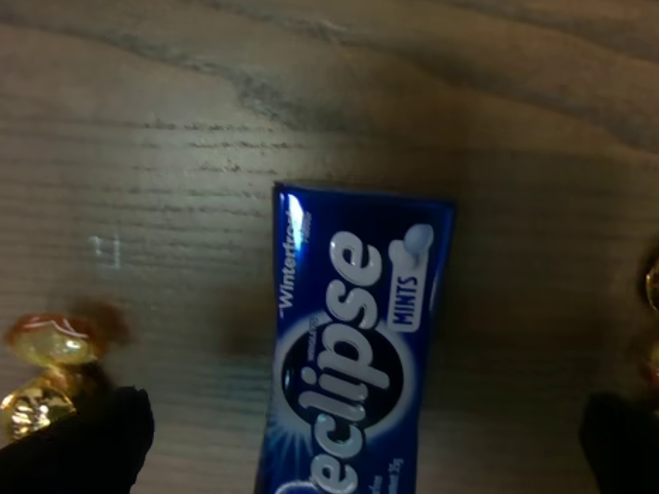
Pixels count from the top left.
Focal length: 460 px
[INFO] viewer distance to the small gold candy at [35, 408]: 4.8in
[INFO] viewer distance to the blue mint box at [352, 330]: 3.8in
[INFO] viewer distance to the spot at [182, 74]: 4.6in
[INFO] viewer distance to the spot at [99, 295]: 5.0in
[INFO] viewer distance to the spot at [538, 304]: 4.6in
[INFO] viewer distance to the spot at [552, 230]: 4.5in
